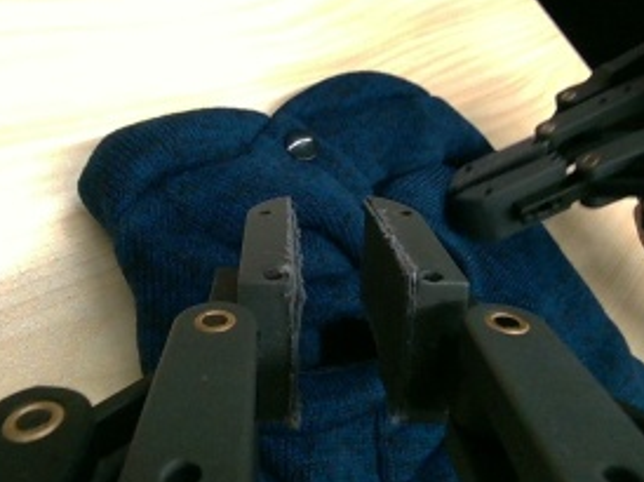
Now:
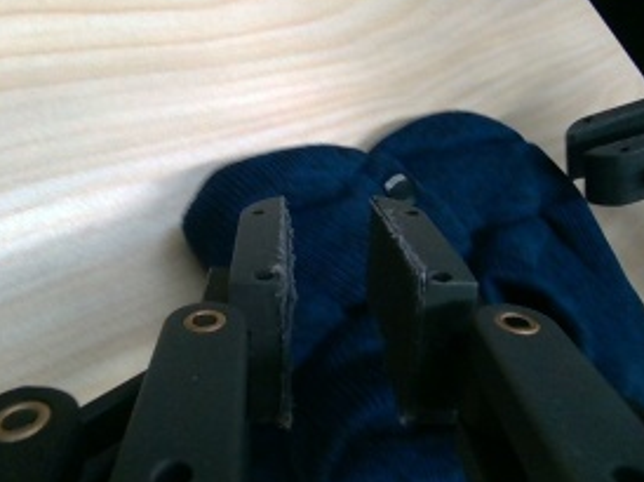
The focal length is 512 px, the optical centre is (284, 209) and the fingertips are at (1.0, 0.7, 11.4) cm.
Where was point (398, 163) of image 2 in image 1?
[299, 122]
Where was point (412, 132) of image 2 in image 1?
[315, 94]
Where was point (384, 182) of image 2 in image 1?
[287, 142]
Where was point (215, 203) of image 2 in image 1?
[104, 164]
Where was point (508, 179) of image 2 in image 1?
[410, 131]
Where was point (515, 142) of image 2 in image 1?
[419, 96]
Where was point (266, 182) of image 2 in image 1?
[156, 142]
